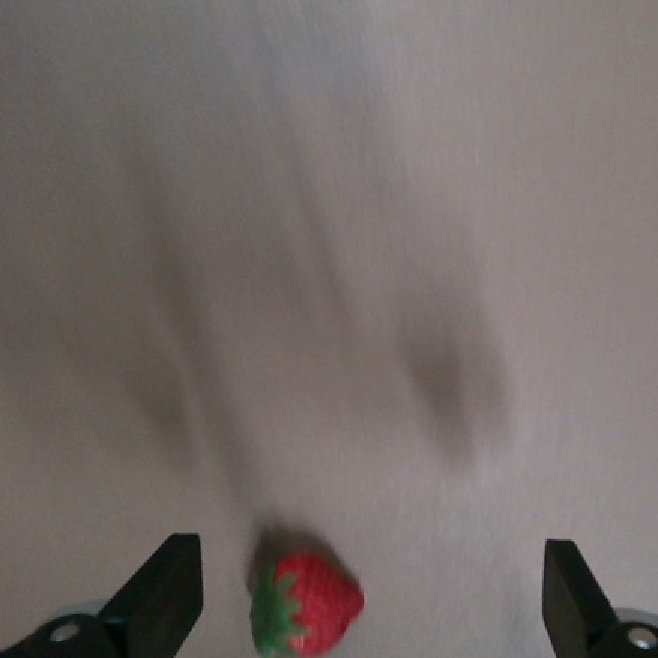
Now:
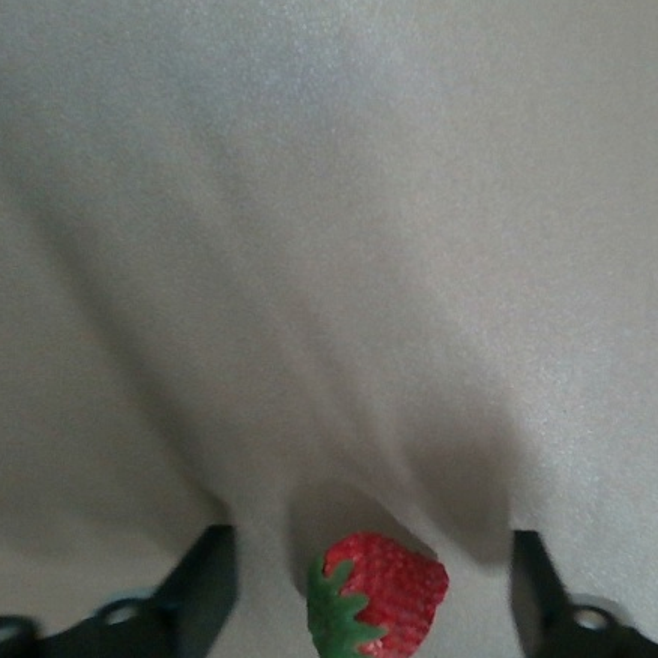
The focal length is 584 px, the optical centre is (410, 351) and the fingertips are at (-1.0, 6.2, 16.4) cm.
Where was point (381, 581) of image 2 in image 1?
[314, 594]
